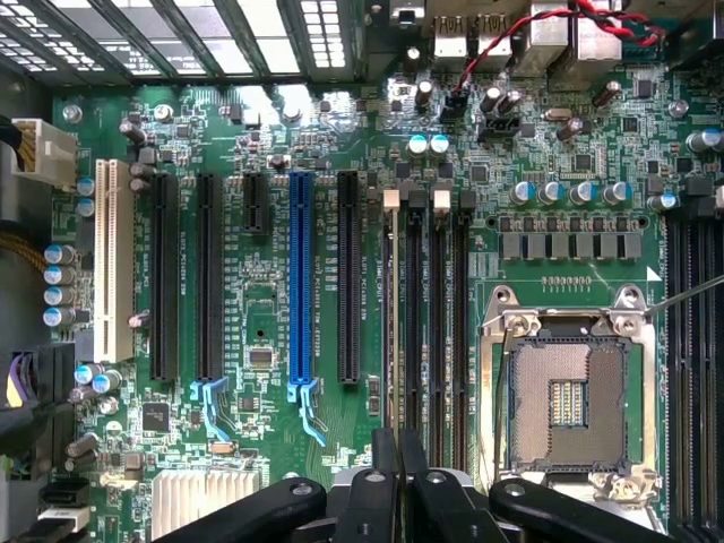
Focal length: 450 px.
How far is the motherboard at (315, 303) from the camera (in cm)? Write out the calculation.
Actual size ≈ 27.0 cm
Endpoints: (49, 310), (664, 295)
Size in the image = sqrt((664 - 49)^2 + (310 - 295)^2) = 615 px
Distance from the camera = focal length * actual size / size in the image = 450 * 27.0 / 615 = 19.8 cm
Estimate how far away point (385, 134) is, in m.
0.199
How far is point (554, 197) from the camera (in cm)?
18.9
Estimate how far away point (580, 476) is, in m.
0.192
